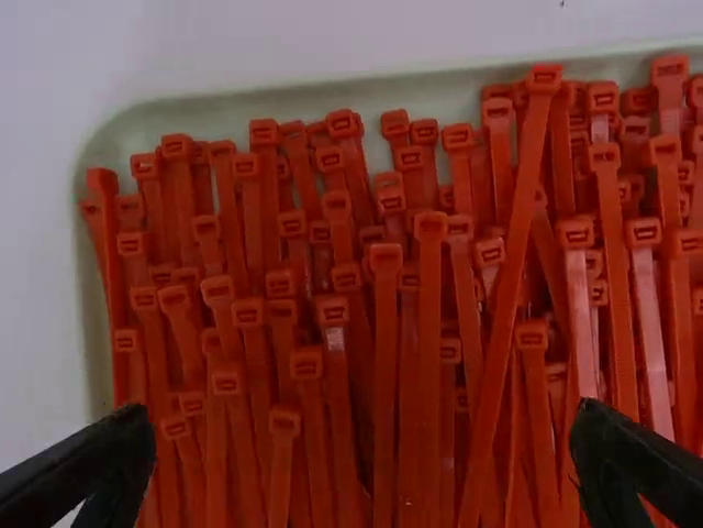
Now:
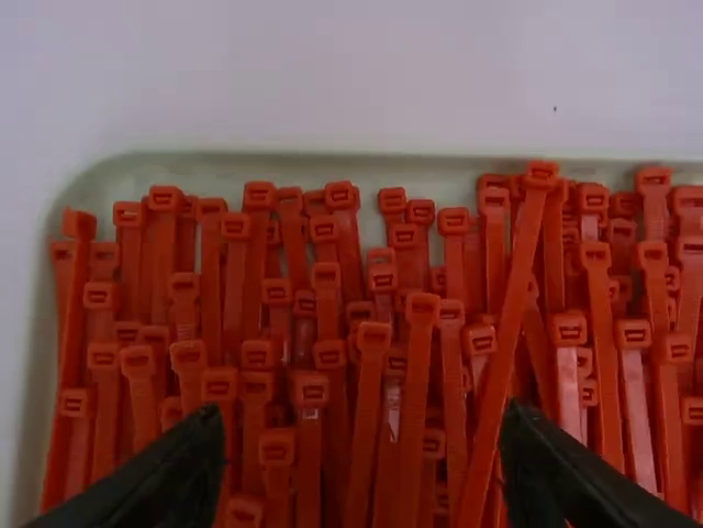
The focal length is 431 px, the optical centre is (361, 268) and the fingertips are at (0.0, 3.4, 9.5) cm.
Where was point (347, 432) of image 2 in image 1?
[369, 346]
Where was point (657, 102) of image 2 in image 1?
out of view
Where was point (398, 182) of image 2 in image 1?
[399, 103]
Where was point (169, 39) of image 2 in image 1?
out of view
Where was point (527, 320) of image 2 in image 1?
[536, 228]
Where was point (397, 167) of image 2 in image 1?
[397, 88]
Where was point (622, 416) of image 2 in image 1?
[633, 313]
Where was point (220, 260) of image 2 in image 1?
[236, 199]
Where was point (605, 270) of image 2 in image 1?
[615, 170]
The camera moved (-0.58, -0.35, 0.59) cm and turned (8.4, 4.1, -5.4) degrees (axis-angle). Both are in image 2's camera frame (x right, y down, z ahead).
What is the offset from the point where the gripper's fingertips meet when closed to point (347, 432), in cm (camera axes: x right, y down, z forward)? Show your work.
Same point in image 1: (369, 346)
Lens distortion: small
Corrected for the turn = (369, 346) rotated by (-8.4, -4.1, 5.4) degrees = (327, 413)
Parallax in x = 327 - 347 = -20 px
Pixels from centre = 327 - 361 = -34 px
Depth = (focal length × move right - pixels from centre × move ahead) / parallax = (431 × (-0.58) - (-34) × 0.59) / (-20) = (-249.98 - (-20.06)) / (-20) = -229.92 / (-20) = 11.5 cm
Right of the camera = (x - centre x) × depth / focal length = (347 - 361) × 11.5 / 431 = -0.4 cm
Down from the camera = (y - centre y) × depth / focal length = (432 - 268) × 11.5 / 431 = 4.4 cm
Offset = (right, down, depth) - fingertips = (-0.4, 4.4, 11.5) - (0.0, 3.4, 9.5) = (-0.4, 1.0, 2.0) cm
Would the fingertips close on that exact spot? maybe
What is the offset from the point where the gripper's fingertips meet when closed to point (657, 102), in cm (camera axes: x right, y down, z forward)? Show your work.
Same point in image 1: out of view, so can't triangulate
Depth by eye ≈ 15.9 cm
Right of the camera ≈ 11.1 cm
Down from the camera ≈ -6.2 cm
Offset = (right, down, depth) - fingertips = (11.1, -6.2, 15.9) - (0.0, 3.4, 9.5) = (11.1, -9.6, 6.4) cm
Would the fingertips close on that exact spot? no
